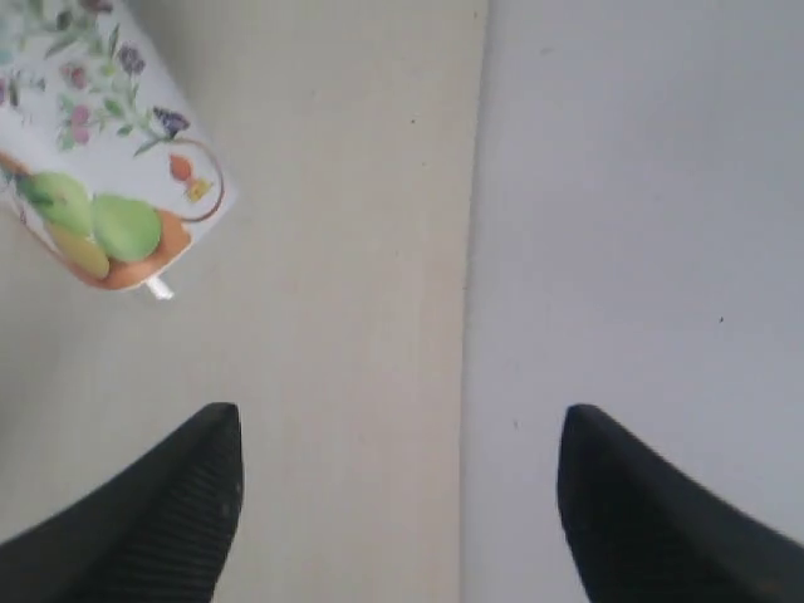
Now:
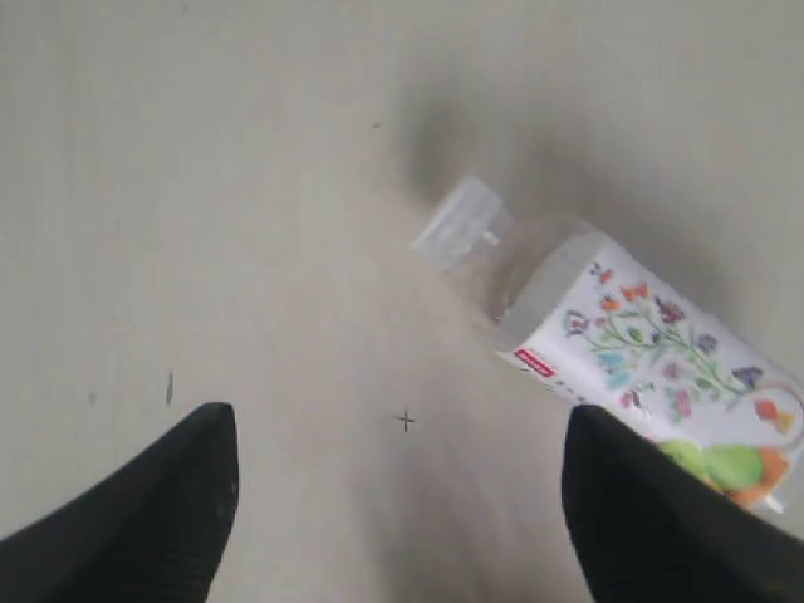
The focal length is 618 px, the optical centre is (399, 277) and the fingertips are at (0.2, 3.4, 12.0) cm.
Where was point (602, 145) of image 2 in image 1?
out of view
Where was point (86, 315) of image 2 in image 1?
out of view
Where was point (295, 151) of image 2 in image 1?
out of view
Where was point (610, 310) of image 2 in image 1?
out of view
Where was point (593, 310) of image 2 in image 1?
out of view
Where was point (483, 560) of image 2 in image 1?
out of view
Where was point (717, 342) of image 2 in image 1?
[145, 65]
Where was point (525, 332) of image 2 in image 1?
out of view
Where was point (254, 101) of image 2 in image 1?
out of view
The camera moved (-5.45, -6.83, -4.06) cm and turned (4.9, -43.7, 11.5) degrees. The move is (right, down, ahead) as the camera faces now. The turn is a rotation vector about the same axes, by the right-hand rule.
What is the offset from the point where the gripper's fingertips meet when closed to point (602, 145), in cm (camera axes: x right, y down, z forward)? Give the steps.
In image 1: out of view, so can't triangulate
Estimated depth ≈ 29.8 cm
Right of the camera = (x − centre x) × depth / focal length = (602 − 399) × 29.8 / 618 = 9.8 cm
Down from the camera = (y − centre y) × depth / focal length = (145 − 277) × 29.8 / 618 = -6.4 cm
Offset = (right, down, depth) − fingertips = (9.8, -6.4, 29.8) − (0.2, 3.4, 12.0) = (9.6, -9.8, 17.8) cm
Would closing now pinch that exact spot? no
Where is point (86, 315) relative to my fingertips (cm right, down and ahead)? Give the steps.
In image 1: out of view, so can't triangulate
Estimated depth ≈ 26.8 cm
Right of the camera = (x − centre x) × depth / focal length = (86 − 399) × 26.8 / 618 = -13.6 cm
Down from the camera = (y − centre y) × depth / focal length = (315 − 277) × 26.8 / 618 = 1.6 cm
Offset = (right, down, depth) − fingertips = (-13.6, 1.6, 26.8) − (0.2, 3.4, 12.0) = (-13.8, -1.8, 14.8) cm
Would closing now pinch that exact spot? no
